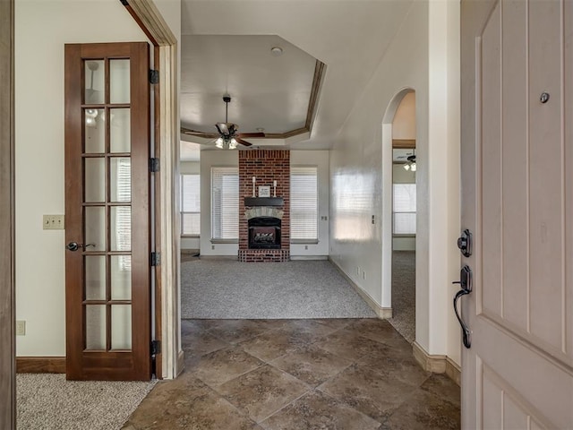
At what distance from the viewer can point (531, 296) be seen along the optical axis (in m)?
0.67

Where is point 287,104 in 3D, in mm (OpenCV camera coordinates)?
(22, -1824, 4621)

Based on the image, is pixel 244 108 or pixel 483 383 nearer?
pixel 483 383

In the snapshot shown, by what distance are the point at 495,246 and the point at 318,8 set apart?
2213mm

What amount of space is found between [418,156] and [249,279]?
11.7 feet

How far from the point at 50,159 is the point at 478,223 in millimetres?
2628

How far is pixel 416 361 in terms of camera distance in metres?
2.13

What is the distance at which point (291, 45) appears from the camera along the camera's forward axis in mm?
2980

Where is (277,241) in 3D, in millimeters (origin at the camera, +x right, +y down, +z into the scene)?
(-236, 662, 7023)

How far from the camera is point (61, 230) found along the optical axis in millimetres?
2053

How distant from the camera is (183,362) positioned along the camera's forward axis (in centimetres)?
214

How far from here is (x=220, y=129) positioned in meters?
4.23

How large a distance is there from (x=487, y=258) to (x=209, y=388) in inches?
70.9

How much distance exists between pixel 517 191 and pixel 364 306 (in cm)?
297

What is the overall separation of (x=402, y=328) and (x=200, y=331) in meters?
1.98

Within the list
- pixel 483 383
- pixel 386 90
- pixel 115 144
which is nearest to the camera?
pixel 483 383

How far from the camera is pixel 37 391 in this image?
183 cm

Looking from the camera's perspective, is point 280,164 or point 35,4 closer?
point 35,4

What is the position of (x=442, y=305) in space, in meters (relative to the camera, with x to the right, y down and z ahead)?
(1.11, 0.65, 1.99)

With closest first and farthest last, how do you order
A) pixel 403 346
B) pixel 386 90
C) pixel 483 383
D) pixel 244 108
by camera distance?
pixel 483 383, pixel 403 346, pixel 386 90, pixel 244 108

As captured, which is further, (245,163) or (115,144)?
(245,163)

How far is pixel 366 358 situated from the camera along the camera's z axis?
219 cm

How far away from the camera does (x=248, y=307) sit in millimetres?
3410
